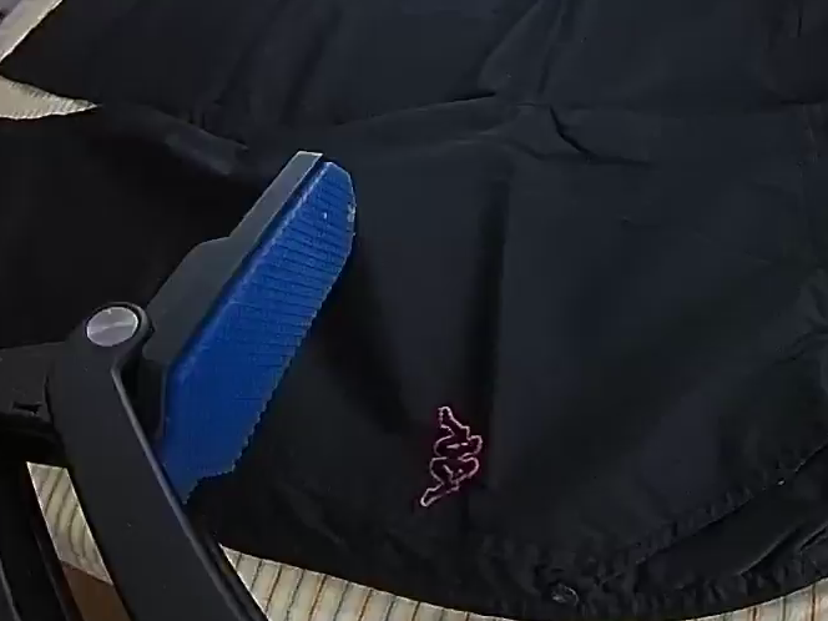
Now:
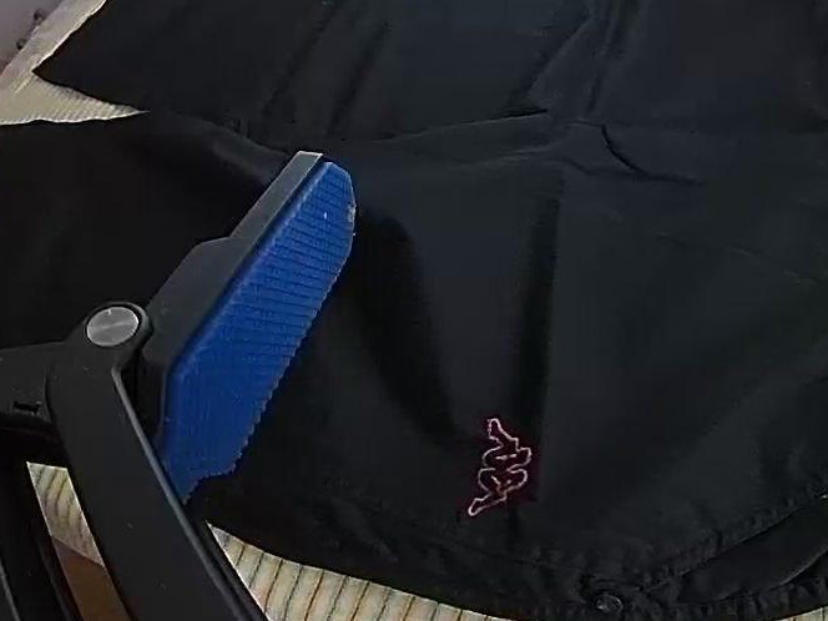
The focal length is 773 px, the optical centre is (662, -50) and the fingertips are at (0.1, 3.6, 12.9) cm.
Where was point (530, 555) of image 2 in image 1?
[482, 545]
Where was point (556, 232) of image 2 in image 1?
[506, 216]
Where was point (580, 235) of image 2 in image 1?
[531, 219]
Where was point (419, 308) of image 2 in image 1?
[369, 295]
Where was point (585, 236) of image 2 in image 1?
[536, 220]
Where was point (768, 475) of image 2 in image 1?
[724, 462]
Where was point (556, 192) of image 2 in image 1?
[506, 176]
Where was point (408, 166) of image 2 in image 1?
[361, 152]
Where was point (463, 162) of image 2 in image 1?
[411, 147]
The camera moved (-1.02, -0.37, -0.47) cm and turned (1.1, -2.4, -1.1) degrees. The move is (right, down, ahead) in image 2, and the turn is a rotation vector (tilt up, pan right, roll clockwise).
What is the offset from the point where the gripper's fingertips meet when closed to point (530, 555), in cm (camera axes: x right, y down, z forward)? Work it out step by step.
Same point in image 1: (482, 545)
Lens distortion: too large to triangulate
Estimated depth ≈ 19.7 cm
Right of the camera ≈ -4.4 cm
Down from the camera ≈ 20.3 cm
Offset = (right, down, depth) − fingertips = (-4.4, 20.3, 19.7) − (0.1, 3.6, 12.9) = (-4.5, 16.7, 6.8) cm
Would the fingertips close on that exact spot? no
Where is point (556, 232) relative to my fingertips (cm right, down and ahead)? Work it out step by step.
Same point in image 1: (506, 216)
Lens distortion: too large to triangulate
Estimated depth ≈ 31.3 cm
Right of the camera ≈ -4.5 cm
Down from the camera ≈ 12.1 cm
Offset = (right, down, depth) − fingertips = (-4.5, 12.1, 31.3) − (0.1, 3.6, 12.9) = (-4.6, 8.5, 18.4) cm
Would the fingertips close on that exact spot? no
